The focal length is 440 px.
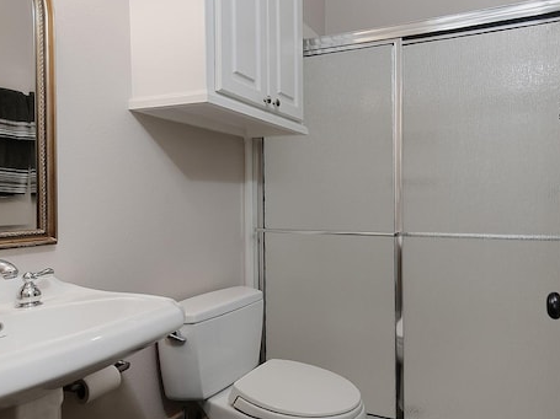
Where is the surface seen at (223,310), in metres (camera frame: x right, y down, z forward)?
(-0.20, 0.37, 1.63)

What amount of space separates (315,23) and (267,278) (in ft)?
4.89

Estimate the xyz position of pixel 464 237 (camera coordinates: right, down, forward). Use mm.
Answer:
(761, 116, 1798)

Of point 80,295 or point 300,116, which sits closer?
point 80,295

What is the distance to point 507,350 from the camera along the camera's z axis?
174 centimetres

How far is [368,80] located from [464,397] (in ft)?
4.64

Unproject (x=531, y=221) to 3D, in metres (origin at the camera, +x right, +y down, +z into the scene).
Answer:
(0.98, 0.05, 1.69)

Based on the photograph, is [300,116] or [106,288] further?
[300,116]

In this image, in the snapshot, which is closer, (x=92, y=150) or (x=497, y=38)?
(x=92, y=150)

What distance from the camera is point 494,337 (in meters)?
1.76

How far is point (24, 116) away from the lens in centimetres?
118

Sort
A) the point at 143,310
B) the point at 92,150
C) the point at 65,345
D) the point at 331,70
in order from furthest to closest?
the point at 331,70
the point at 92,150
the point at 143,310
the point at 65,345

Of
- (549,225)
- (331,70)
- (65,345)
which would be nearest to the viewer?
(65,345)

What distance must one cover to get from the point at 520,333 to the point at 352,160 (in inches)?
38.8

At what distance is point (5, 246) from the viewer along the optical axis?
1.14m

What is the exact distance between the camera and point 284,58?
1729 mm

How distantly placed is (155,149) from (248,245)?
0.77 metres

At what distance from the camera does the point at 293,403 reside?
1.45 metres

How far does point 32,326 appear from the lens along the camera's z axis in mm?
1055

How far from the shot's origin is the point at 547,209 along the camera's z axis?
166 cm

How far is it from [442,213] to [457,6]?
1.30m

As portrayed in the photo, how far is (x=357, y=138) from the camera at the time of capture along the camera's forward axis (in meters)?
2.00

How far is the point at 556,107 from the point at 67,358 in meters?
1.78
